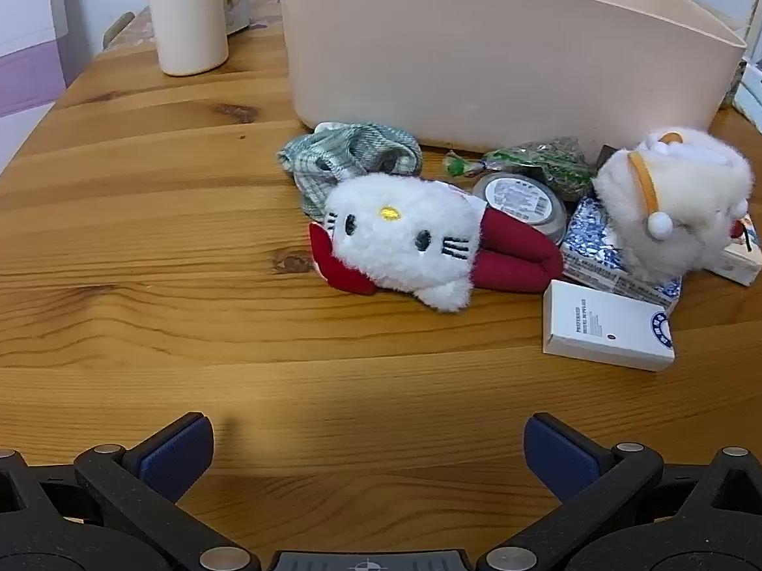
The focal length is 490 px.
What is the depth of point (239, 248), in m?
0.232
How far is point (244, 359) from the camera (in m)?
0.191
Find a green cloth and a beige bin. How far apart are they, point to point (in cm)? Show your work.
Green cloth: pixel (325, 158), depth ≈ 20.9 cm
Beige bin: pixel (477, 43), depth ≈ 21.8 cm
Offset in the image plane ≈ 10.0 cm
Depth offset = 21.8 − 20.9 = 0.9 cm
Total distance = √(offset in the image plane² + depth offset²) = √(10.0² + 0.9²) = 10.0 cm
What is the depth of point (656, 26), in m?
0.186
